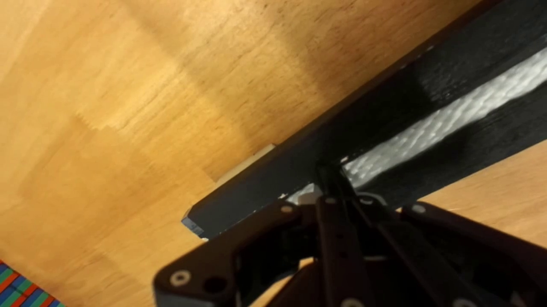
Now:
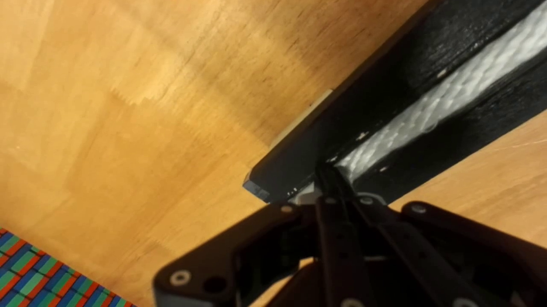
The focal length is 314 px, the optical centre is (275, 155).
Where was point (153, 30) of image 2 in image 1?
[121, 71]
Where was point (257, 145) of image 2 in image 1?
[206, 180]
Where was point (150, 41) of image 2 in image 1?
[117, 79]
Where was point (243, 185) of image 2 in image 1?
[182, 220]
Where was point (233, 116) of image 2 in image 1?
[186, 153]
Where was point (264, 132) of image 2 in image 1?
[213, 170]
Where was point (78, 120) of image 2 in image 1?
[40, 135]
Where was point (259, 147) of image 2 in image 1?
[207, 182]
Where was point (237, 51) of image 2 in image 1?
[195, 101]
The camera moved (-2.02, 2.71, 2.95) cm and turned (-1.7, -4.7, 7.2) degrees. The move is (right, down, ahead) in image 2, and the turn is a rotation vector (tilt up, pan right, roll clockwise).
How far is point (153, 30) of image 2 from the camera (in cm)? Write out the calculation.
Same point in image 1: (121, 71)
Lens distortion: small
Corrected for the turn = (121, 71) rotated by (1.7, 4.7, -7.2) degrees = (141, 82)
Shift in y = 82 - 30 = 52 px
Pixels from centre = 82 - 155 = -73 px
Depth = (focal length * move down - pixels from centre * move ahead) / shift = (314 * 2.71 - (-73) * 2.95) / 52 = (850.94 - (-215.35)) / 52 = 1066.29 / 52 = 20.5 cm
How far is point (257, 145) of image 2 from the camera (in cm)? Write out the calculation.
Same point in image 1: (206, 180)
Lens distortion: small
Corrected for the turn = (206, 180) rotated by (1.7, 4.7, -7.2) degrees = (236, 177)
Shift in y = 177 - 145 = 32 px
Pixels from centre = 177 - 155 = 22 px
Depth = (focal length * move down - pixels from centre * move ahead) / shift = (314 * 2.71 - 22 * 2.95) / 32 = (850.94 - 64.9) / 32 = 786.04 / 32 = 24.6 cm
